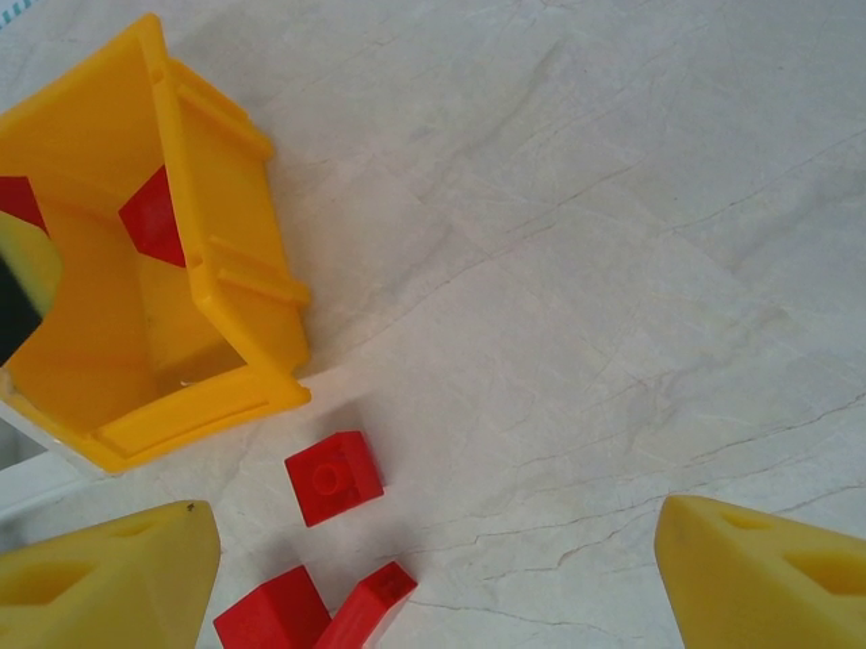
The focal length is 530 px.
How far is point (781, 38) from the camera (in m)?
0.210
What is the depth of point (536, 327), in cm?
22.9
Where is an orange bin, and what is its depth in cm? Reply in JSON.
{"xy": [152, 354], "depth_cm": 30.1}
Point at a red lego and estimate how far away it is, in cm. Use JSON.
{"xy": [371, 607], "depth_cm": 20.6}
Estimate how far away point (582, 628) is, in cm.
20.5
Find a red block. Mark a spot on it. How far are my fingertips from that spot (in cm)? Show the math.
Where the fingertips would meet: pixel (435, 526), depth ≈ 9.3 cm
Red block: pixel (334, 476), depth ≈ 23.2 cm
Ahead = object depth - fingertip depth = 23.2 - 9.3 = 13.9 cm
Right of the fingertips ≈ -4.1 cm
Down from the fingertips ≈ 3.0 cm
Straight-line distance = √(ahead² + right² + down²) = √(13.9² + (-4.1)² + 3.0²) = 14.8 cm
